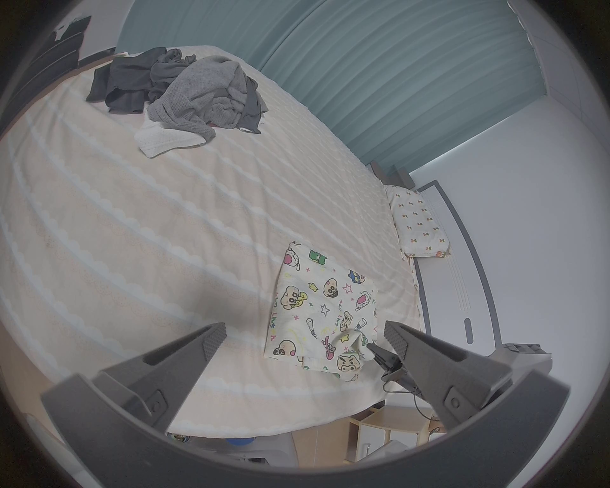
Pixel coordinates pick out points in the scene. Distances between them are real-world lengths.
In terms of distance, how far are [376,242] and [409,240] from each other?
1.412 feet

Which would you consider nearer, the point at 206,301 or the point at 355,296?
the point at 206,301

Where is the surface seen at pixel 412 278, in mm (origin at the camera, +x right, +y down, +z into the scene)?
(735, 231, 979)

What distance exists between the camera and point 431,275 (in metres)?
0.968

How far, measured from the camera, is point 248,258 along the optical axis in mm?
283

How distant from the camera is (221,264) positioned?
9.71 inches

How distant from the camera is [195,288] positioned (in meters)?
0.205

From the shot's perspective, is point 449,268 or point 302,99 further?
point 302,99

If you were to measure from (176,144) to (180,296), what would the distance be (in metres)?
0.282

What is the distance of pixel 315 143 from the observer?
71.1 centimetres

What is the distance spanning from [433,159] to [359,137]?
86.7cm

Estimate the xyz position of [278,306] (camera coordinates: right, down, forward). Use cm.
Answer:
(-4.2, 10.3, 26.0)

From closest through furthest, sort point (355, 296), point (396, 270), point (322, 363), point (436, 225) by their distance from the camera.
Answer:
1. point (322, 363)
2. point (355, 296)
3. point (396, 270)
4. point (436, 225)

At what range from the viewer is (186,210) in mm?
235

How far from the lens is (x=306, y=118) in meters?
0.795

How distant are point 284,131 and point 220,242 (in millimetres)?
529

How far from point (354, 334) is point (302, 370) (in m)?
0.132

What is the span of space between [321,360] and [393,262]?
0.658 meters

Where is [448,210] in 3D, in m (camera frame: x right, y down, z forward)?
(1.146, -0.266, 1.030)

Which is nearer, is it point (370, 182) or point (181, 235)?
point (181, 235)

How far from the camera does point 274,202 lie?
378 mm

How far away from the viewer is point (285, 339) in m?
0.224

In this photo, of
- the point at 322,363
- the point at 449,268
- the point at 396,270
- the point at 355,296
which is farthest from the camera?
the point at 449,268
